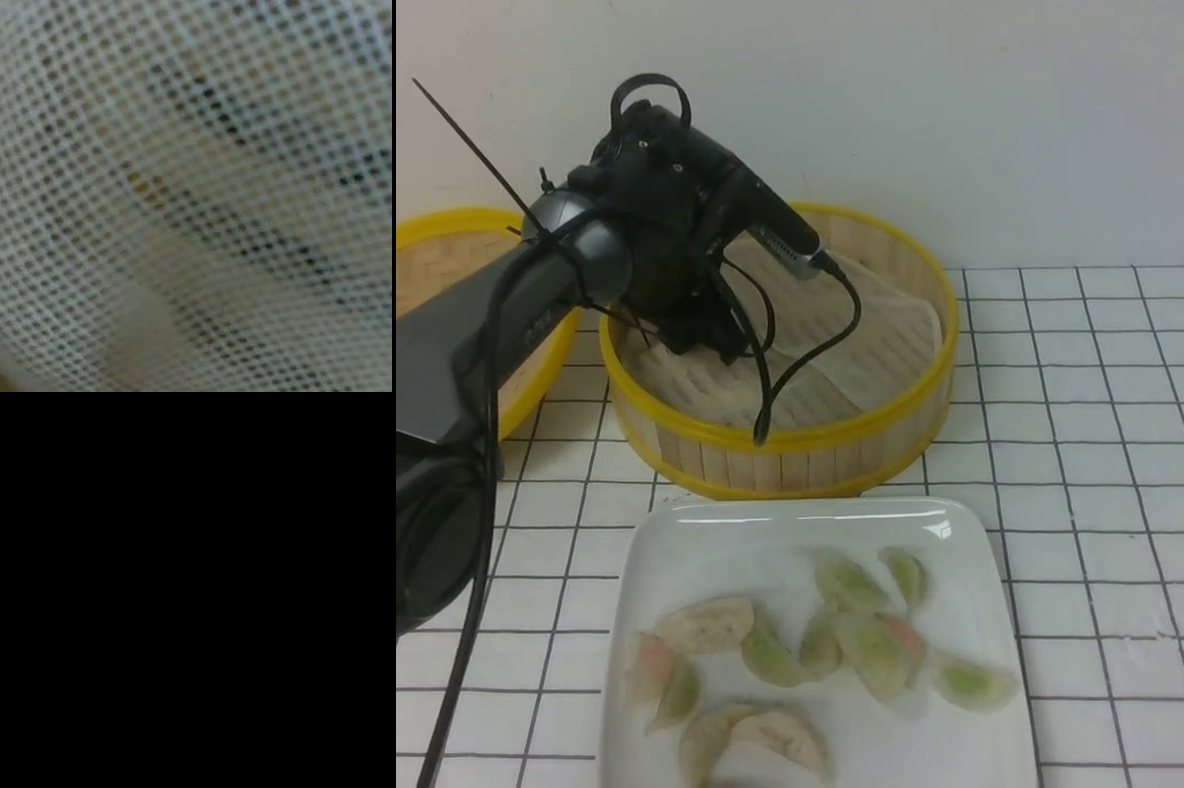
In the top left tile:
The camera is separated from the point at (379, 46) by 114 millimetres.
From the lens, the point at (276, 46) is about 117 millimetres away.
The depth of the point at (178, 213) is 124 millimetres.
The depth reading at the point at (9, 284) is 127 millimetres.
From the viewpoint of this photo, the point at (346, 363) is 124 millimetres away.
